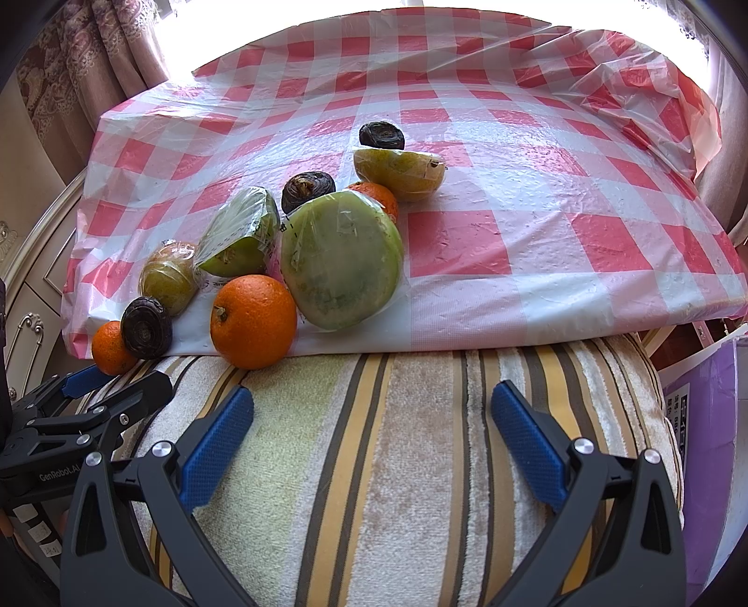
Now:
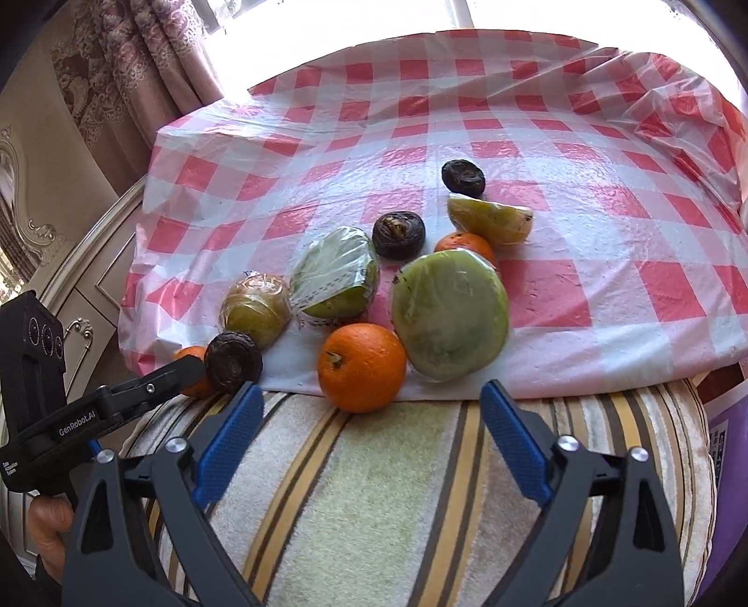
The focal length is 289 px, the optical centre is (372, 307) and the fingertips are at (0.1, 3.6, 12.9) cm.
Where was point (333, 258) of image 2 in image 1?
[234, 216]
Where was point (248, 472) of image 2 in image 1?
[153, 435]
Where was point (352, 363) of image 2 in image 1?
[236, 314]
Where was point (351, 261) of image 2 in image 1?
[248, 216]
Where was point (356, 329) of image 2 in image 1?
[241, 280]
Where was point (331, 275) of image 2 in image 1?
[229, 231]
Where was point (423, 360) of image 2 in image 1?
[312, 308]
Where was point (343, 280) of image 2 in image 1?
[238, 233]
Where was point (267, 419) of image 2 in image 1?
[177, 385]
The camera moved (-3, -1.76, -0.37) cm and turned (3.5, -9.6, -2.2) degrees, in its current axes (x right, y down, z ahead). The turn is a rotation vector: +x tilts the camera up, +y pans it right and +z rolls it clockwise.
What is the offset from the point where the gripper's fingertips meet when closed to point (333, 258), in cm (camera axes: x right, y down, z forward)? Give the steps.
Match in image 1: (234, 216)
Lens distortion: too large to triangulate
Depth ≈ 17.2 cm
Right of the camera = (x - centre x) × depth / focal length = (333 - 372) × 17.2 / 289 = -2.3 cm
Down from the camera = (y - centre y) × depth / focal length = (258 - 307) × 17.2 / 289 = -2.9 cm
Offset = (right, down, depth) - fingertips = (-2.3, -2.9, 17.2) - (0.1, 3.6, 12.9) = (-2.4, -6.5, 4.3) cm
Between the fingers? no
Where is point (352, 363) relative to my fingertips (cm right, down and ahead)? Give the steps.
Match in image 1: (236, 314)
Lens distortion: too large to triangulate
Depth ≈ 12.6 cm
Right of the camera = (x - centre x) × depth / focal length = (352 - 372) × 12.6 / 289 = -0.9 cm
Down from the camera = (y - centre y) × depth / focal length = (363 - 307) × 12.6 / 289 = 2.4 cm
Offset = (right, down, depth) - fingertips = (-0.9, 2.4, 12.6) - (0.1, 3.6, 12.9) = (-1.0, -1.2, -0.3) cm
Between the fingers? maybe
